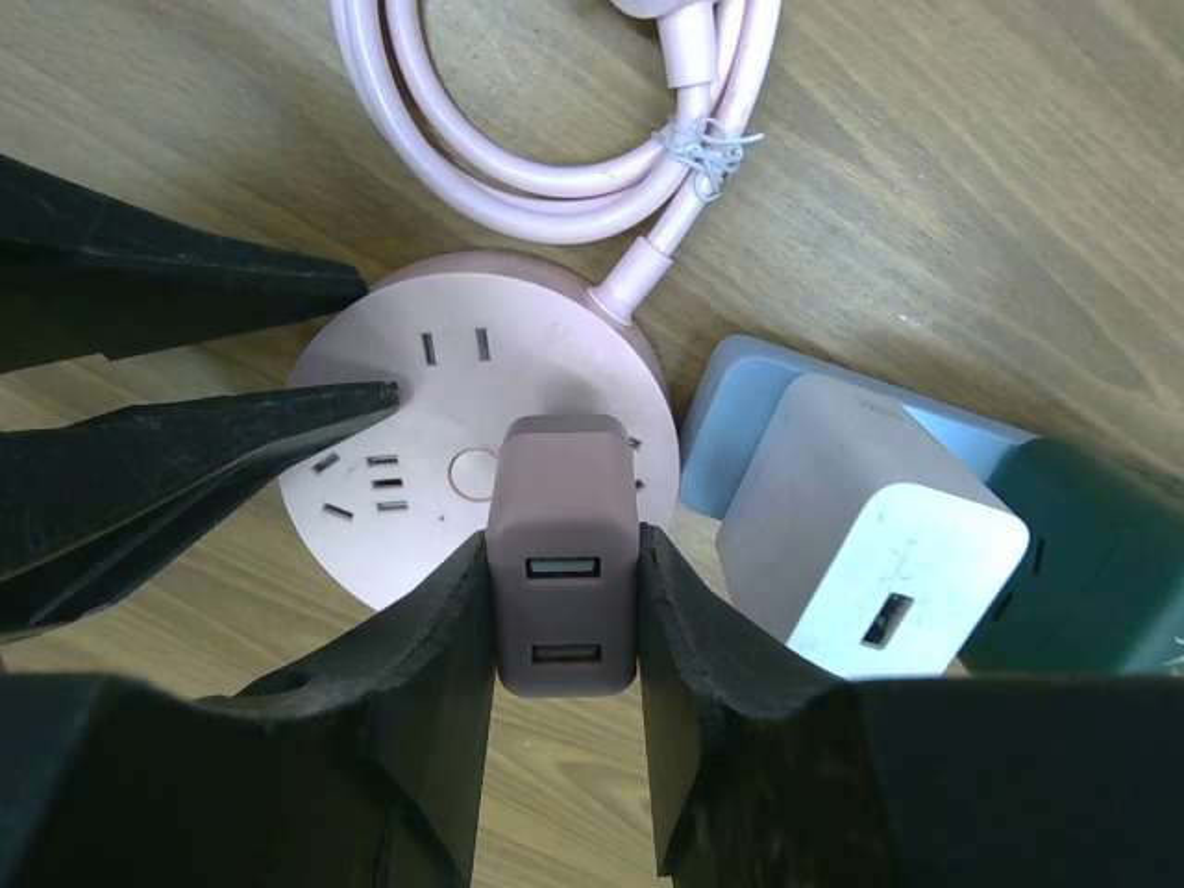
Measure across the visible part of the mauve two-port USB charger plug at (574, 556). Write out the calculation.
Actual size ≈ 2.6 cm
Opposite edges: (487, 556), (637, 556)
Size in pixels = 637 − 487 = 150 px
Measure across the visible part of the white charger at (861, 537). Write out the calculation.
Actual size ≈ 6.3 cm
Opposite edges: (752, 459), (979, 622)
Size in pixels = √((979 − 752)² + (622 − 459)²) = 279 px
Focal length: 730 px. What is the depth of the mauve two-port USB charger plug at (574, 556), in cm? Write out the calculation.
Depth = focal length × actual size / size in pixels = 730 × 2.6 / 150 = 12.7 cm
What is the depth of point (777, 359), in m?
0.179
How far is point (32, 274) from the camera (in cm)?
11.4
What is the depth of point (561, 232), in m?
0.182
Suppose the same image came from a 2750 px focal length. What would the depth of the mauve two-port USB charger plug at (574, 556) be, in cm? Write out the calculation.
Depth = focal length × actual size / size in pixels = 2750 × 2.6 / 150 = 47.7 cm
